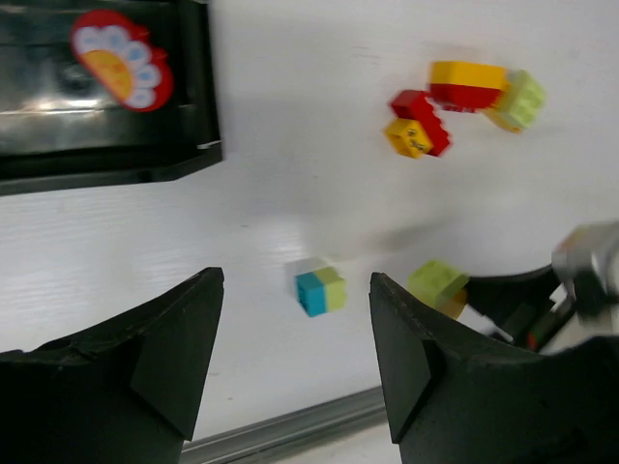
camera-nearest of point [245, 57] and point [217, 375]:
Point [245, 57]
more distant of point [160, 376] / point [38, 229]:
Point [38, 229]
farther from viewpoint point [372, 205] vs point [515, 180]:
Point [515, 180]
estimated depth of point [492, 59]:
38.1 centimetres
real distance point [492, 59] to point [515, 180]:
14.7 centimetres
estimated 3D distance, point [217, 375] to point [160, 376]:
32.5 centimetres
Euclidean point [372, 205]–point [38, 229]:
28.9 centimetres
